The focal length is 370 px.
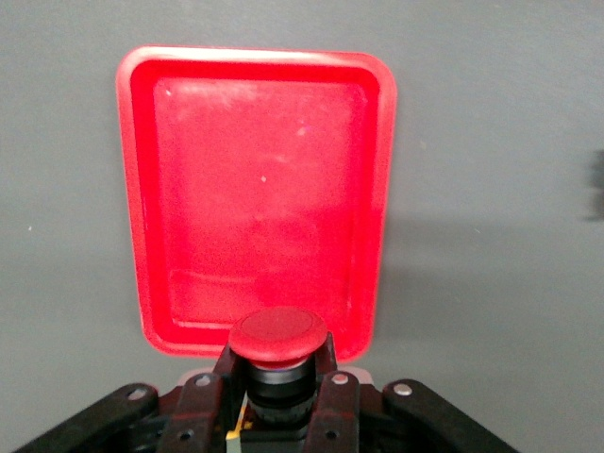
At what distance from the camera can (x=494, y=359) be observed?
1.498 feet

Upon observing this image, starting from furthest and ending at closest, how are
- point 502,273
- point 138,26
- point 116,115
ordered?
point 502,273 > point 116,115 > point 138,26

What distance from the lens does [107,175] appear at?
39.7 cm

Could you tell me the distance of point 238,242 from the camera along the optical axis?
1.366ft

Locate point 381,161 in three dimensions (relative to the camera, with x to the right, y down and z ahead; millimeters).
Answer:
(77, -69, 366)

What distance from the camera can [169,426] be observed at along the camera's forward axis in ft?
0.30

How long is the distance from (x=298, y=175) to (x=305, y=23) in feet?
0.48

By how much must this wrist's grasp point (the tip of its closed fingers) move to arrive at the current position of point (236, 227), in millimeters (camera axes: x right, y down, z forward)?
(-67, -65, 247)

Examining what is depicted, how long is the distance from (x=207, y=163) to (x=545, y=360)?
0.47m

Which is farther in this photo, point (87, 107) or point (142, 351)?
point (142, 351)

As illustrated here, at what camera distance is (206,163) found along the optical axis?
1.284 feet

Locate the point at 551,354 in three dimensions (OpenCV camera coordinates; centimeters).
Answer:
(30.9, 15.5, 45.3)

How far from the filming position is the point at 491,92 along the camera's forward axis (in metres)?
0.37

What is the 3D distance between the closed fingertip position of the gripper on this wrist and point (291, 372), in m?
0.03

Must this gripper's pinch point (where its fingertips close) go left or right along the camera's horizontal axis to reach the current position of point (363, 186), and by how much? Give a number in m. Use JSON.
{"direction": "right", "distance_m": 0.073}

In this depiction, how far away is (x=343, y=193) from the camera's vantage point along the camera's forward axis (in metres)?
0.40

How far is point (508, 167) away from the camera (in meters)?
0.39

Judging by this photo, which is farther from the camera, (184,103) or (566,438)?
(566,438)

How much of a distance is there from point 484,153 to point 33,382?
0.62 metres

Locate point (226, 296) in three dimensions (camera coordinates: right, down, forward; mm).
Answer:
(-94, 79, 437)

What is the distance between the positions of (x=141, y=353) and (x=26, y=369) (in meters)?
0.16

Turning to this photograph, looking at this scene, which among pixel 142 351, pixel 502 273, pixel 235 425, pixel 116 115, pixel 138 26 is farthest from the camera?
pixel 142 351

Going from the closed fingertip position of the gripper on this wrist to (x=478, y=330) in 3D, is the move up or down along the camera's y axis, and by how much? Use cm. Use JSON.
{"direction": "down", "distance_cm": 6.0}

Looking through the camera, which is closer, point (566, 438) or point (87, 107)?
point (87, 107)

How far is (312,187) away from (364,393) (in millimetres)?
296

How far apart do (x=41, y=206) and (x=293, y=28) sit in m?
0.34

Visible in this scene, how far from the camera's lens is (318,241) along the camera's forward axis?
1.358ft
